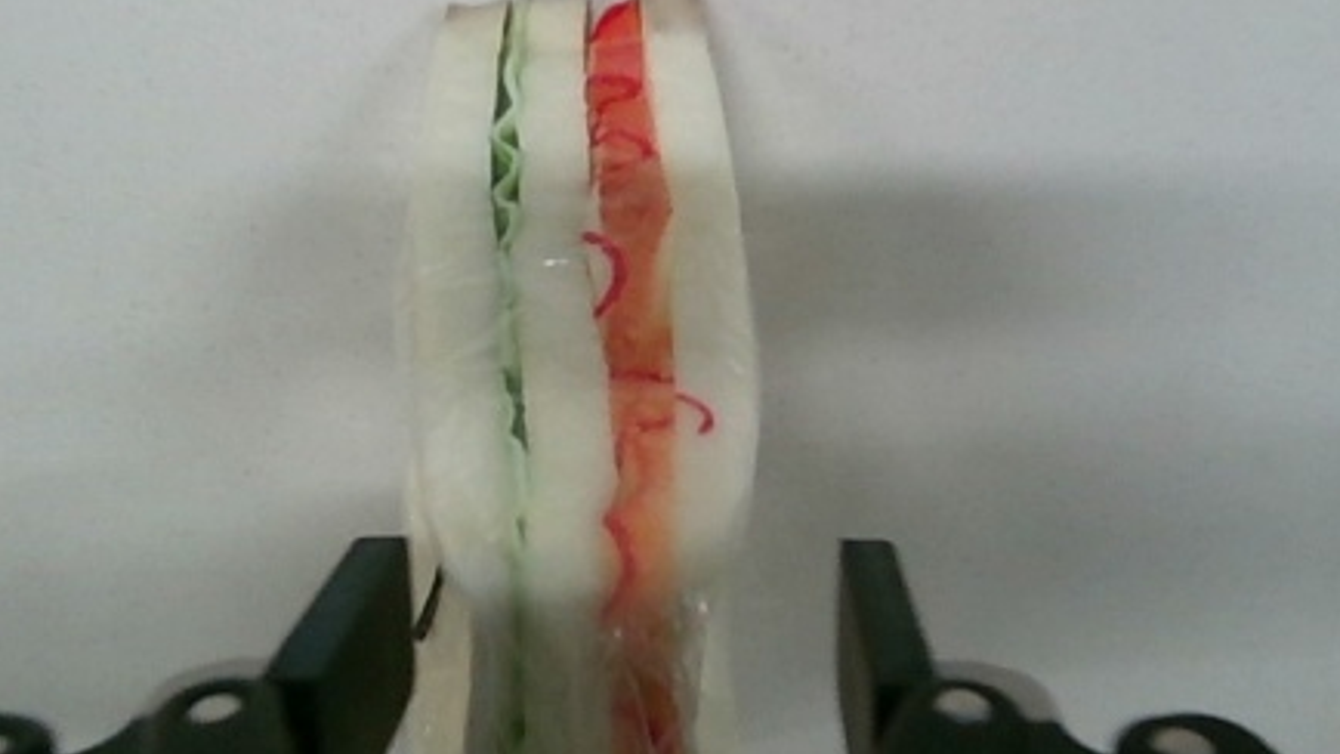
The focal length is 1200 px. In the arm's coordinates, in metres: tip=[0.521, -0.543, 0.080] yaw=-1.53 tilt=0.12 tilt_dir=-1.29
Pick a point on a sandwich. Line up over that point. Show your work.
Sandwich: pixel (588, 347)
Going straight down, the gripper lands at: (629, 591)
Gap right in the picture ≈ -0.005 m
Gap up in the picture ≈ 0.035 m
Picture right, in the arm's axes = (cos(yaw), sin(yaw)) = (cos(-1.53), sin(-1.53)) = (0.041, -0.999)
Picture up, in the arm's axes = (-sin(yaw), cos(yaw)) = (0.999, 0.041)
Move = gap right * picture right + gap up * picture up = -0.005 * (0.041, -0.999) + 0.035 * (0.999, 0.041) = (0.035, 0.006) m
Goal = tip + move = (0.521, -0.543) + (0.035, 0.006) = (0.556, -0.537) m
Distance to move = sqrt(0.035^2 + 0.006^2) = 0.036 m
Lined up already (within 0.02 m)? 0.036 >= 0.02, so no
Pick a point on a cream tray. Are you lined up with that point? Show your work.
Cream tray: pixel (97, 41)
Going straight down, the gripper lands at: (629, 591)
Gap right in the picture ≈ -0.090 m
Gap up in the picture ≈ 0.076 m
Picture right, in the arm's axes = (cos(yaw), sin(yaw)) = (cos(-1.53), sin(-1.53)) = (0.041, -0.999)
Picture up, in the arm's axes = (-sin(yaw), cos(yaw)) = (0.999, 0.041)
Move = gap right * picture right + gap up * picture up = -0.090 * (0.041, -0.999) + 0.076 * (0.999, 0.041) = (0.072, 0.093) m
Goal = tip + move = (0.521, -0.543) + (0.072, 0.093) = (0.593, -0.450) m
Distance to move = sqrt(0.072^2 + 0.093^2) = 0.118 m
Lined up (within 0.02 m)? 0.118 >= 0.02, so no
